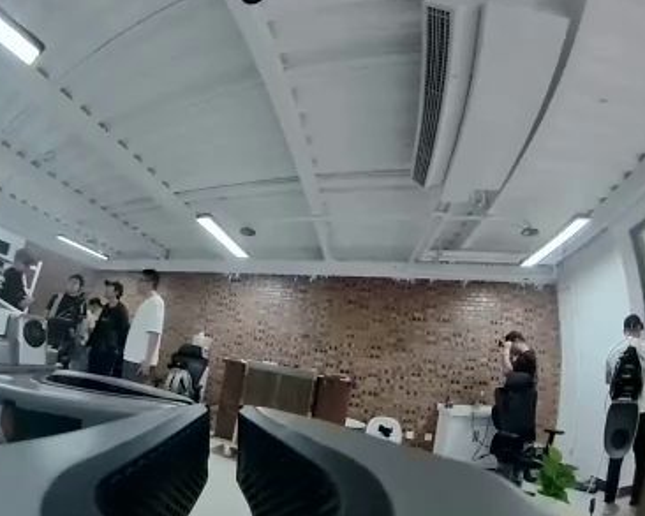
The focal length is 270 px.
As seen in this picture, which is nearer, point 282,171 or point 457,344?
point 282,171

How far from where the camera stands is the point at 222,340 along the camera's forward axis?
13.197 ft

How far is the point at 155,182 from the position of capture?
268.9 cm

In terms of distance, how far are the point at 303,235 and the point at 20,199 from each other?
5.04m

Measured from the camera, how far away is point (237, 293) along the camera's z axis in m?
4.33

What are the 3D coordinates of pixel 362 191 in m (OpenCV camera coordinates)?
(0.445, -0.725, 3.042)

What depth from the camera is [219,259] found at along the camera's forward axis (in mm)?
4608

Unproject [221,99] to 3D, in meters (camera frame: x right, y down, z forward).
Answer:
(-0.705, -1.274, 1.866)

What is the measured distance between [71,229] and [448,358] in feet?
23.05

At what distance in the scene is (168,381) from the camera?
2643 mm

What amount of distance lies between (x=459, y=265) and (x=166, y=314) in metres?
4.98

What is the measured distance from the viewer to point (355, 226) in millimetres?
3771

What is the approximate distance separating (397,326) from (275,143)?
287.9cm

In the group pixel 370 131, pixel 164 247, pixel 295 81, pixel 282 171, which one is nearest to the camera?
pixel 295 81

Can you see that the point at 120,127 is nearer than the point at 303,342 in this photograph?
Yes

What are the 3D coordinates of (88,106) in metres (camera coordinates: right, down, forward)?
(-1.901, -1.454, 1.613)

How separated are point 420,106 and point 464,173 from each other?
2.223 ft

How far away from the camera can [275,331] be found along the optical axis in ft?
13.14

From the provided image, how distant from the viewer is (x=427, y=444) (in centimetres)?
320.8

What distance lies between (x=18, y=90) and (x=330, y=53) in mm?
2588

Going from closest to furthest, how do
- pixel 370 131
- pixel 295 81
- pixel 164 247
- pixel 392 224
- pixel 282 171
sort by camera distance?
pixel 295 81
pixel 370 131
pixel 282 171
pixel 392 224
pixel 164 247

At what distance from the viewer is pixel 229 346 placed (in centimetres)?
397.7

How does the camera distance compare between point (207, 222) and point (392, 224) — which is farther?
point (392, 224)
